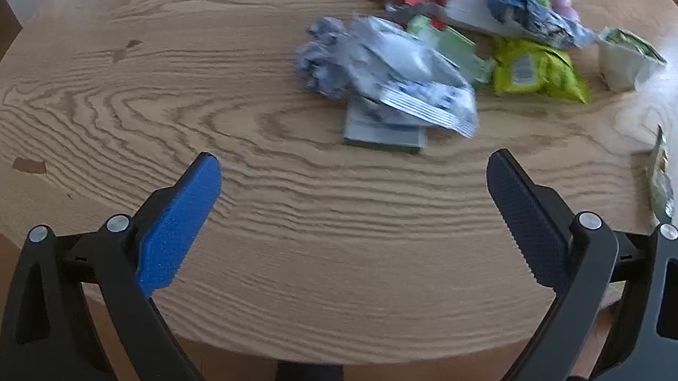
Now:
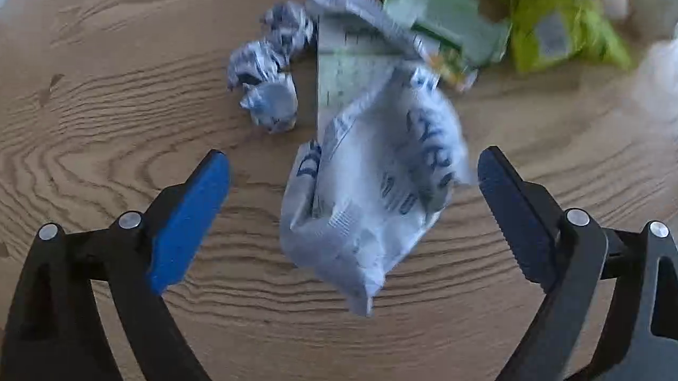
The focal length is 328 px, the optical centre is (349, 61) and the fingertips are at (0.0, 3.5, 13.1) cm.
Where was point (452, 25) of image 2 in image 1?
[454, 57]
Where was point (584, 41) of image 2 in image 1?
[547, 77]
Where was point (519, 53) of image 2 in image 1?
[498, 80]
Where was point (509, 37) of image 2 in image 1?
[493, 69]
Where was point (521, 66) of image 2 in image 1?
[498, 90]
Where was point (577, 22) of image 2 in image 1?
[543, 63]
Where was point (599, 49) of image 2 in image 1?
[559, 85]
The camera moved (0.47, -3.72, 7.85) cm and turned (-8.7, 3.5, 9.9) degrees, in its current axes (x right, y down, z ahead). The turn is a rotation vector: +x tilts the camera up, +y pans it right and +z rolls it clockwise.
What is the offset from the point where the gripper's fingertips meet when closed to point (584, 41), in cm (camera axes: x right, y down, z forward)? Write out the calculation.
Match in image 1: (547, 77)
Lens distortion: too large to triangulate
Estimated depth ≈ 15.6 cm
Right of the camera ≈ 13.7 cm
Down from the camera ≈ -1.2 cm
Offset = (right, down, depth) - fingertips = (13.7, -1.2, 15.6) - (0.0, 3.5, 13.1) = (13.7, -4.7, 2.5) cm
If I closed now, would that point be between the fingertips? no
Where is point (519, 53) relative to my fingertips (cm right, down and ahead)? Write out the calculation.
Match in image 1: (498, 80)
Lens distortion: noticeable, but triangulation still works here
Without the rotation = (498, 80) rotated by (8.7, -3.5, -9.9) degrees = (472, 7)
Disparity in x = 472 - 519 = -47 px
Pixels from centre = 472 - 349 = 123 px
Depth = (focal length * move right - pixels from centre * move ahead) / disparity = (328 * 0.47 - 123 * 7.85) / (-47) = (154.16 - 965.55) / (-47) = -811.39 / (-47) = 17.3 cm
Right of the camera ≈ 9.9 cm
Down from the camera ≈ -0.5 cm
Offset = (right, down, depth) - fingertips = (9.9, -0.5, 17.3) - (0.0, 3.5, 13.1) = (9.9, -4.0, 4.2) cm
If I closed now, would that point be between the fingertips? no
